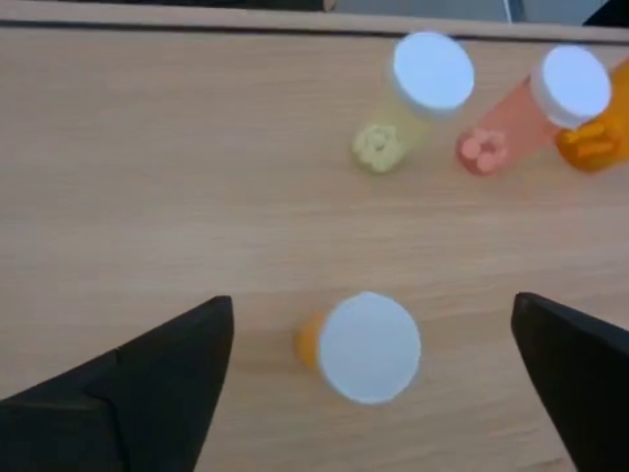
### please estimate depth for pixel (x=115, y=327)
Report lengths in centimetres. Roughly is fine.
15 cm or so.

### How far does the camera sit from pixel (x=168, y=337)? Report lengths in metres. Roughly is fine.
Estimated at 0.08 m.

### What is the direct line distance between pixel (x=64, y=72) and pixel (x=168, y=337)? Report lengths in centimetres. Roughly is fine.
Estimated: 14 cm.

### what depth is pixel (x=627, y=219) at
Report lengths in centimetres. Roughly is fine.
Estimated at 20 cm.

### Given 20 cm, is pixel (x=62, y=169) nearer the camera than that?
Yes.

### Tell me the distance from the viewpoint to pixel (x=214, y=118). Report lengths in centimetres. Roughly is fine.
18 cm or so.

